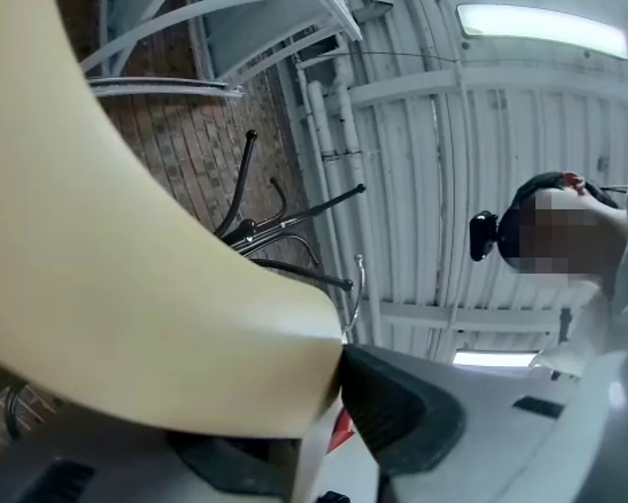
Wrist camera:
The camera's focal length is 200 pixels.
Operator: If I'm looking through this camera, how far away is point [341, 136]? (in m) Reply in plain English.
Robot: Point [341, 136] is at a depth of 1.311 metres.
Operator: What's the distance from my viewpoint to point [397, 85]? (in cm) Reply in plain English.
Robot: Seen from the camera, point [397, 85] lies at a depth of 101.4 centimetres.
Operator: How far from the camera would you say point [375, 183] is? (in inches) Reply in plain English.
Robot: Looking through the camera, point [375, 183] is about 62.6 inches away.
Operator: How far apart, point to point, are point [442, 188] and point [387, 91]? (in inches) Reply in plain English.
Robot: Going straight from point [442, 188] to point [387, 91] covers 32.1 inches.
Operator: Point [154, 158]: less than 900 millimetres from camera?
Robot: Yes
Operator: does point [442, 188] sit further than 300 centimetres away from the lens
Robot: No
